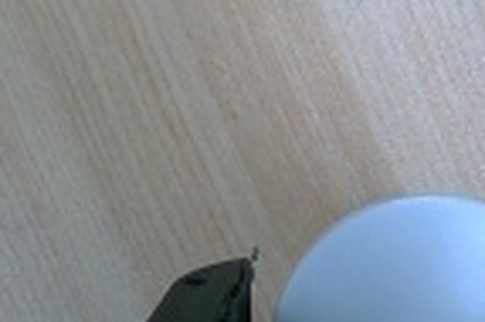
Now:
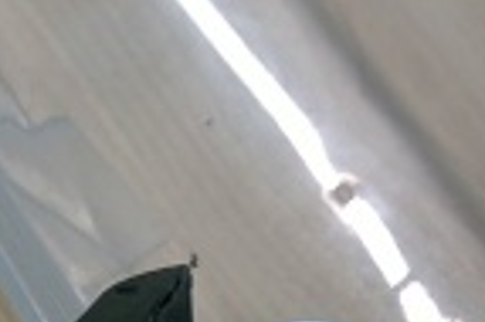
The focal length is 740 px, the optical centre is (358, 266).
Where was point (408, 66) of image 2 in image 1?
out of view
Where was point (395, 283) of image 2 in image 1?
out of view
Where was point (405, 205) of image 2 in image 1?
out of view
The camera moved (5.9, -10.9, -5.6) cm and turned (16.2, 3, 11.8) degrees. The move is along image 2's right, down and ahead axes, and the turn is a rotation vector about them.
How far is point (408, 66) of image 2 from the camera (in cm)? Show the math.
Same point in image 1: out of view, so can't triangulate
Estimated depth ≈ 24.0 cm
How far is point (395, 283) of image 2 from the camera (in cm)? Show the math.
Same point in image 1: out of view, so can't triangulate
Estimated depth ≈ 22.5 cm
